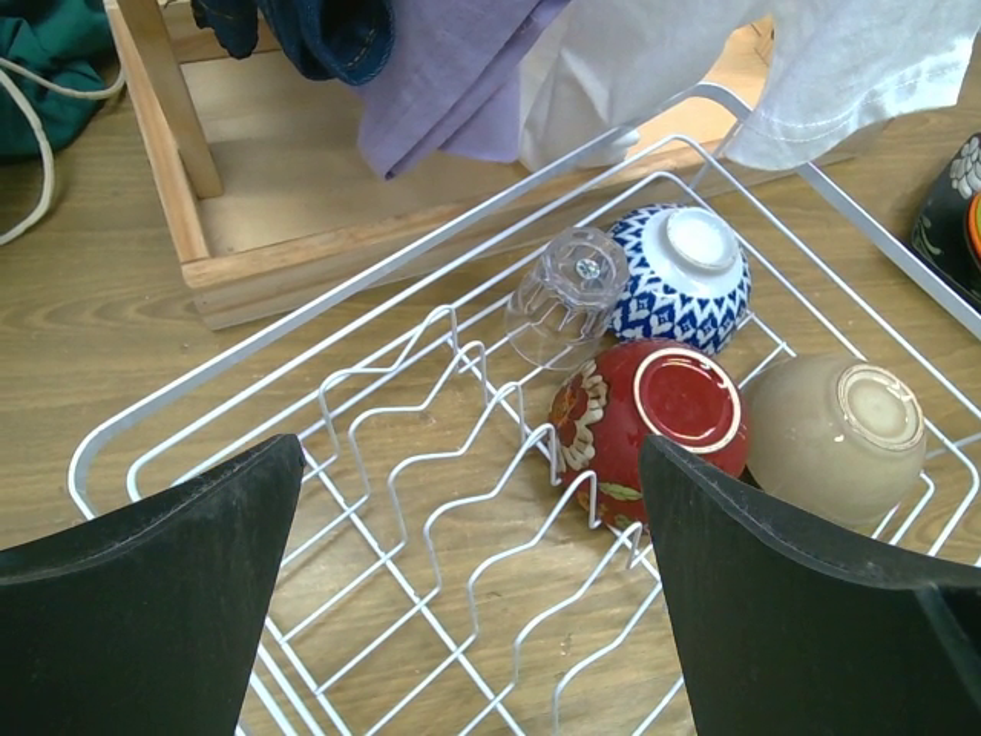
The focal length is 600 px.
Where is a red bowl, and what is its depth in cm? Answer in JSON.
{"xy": [646, 387], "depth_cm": 30.7}
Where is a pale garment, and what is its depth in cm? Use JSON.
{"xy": [856, 65], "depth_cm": 21.5}
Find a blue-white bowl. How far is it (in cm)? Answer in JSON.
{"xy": [685, 295], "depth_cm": 36.5}
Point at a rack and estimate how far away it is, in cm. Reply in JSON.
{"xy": [451, 597], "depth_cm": 33.0}
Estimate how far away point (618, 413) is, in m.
0.305
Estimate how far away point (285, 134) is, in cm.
43.3
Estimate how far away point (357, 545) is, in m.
0.331
